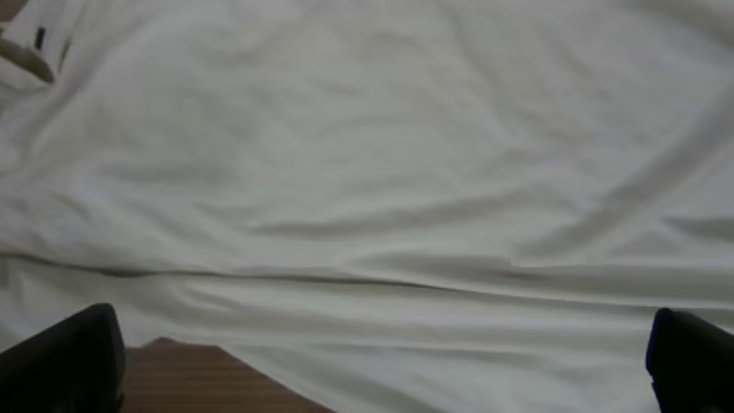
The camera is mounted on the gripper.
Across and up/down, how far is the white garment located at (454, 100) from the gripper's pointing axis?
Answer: right 0.029 m, down 0.034 m
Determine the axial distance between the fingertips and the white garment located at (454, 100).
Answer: approximately 0.200 m
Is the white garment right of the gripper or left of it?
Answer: right
